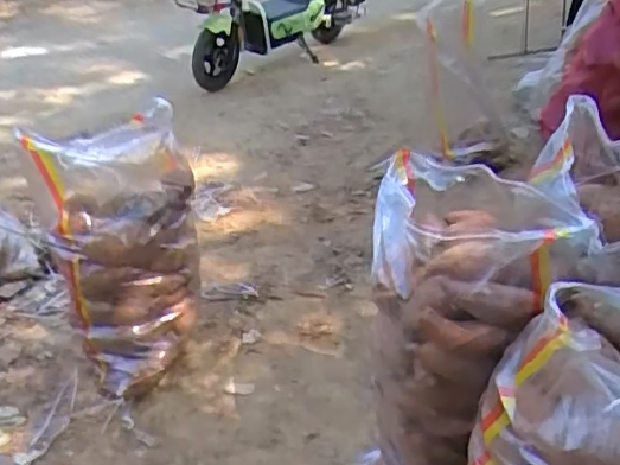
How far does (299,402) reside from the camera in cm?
172.9

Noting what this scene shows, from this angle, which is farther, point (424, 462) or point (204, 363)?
point (204, 363)

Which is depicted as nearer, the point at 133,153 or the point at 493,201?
the point at 493,201

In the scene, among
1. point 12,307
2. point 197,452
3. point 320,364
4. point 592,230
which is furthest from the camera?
point 12,307

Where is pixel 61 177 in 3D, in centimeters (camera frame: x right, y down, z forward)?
(-54.4, -12.1, 153.9)

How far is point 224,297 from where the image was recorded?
2194 mm

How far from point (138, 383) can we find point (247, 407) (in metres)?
0.275

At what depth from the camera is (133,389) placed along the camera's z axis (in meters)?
1.727

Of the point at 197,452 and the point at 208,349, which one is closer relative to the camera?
the point at 197,452

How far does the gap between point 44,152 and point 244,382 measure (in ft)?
2.486

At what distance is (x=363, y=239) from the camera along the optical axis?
241.2cm

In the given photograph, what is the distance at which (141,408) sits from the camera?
169.9 cm

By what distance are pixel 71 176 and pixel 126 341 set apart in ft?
1.473

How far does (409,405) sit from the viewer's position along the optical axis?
1.103m

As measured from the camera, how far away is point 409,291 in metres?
1.041

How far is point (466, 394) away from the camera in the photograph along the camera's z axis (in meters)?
1.023

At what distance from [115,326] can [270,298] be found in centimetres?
52.4

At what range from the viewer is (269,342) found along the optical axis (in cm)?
194.3

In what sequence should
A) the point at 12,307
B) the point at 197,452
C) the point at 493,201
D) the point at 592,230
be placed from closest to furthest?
the point at 592,230 < the point at 493,201 < the point at 197,452 < the point at 12,307

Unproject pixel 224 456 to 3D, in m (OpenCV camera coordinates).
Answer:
(-0.194, 0.509, 1.590)

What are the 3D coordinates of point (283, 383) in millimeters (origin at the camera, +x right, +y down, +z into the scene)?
(-67, 392, 1801)

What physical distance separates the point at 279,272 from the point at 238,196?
0.806 m

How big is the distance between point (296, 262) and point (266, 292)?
300 millimetres
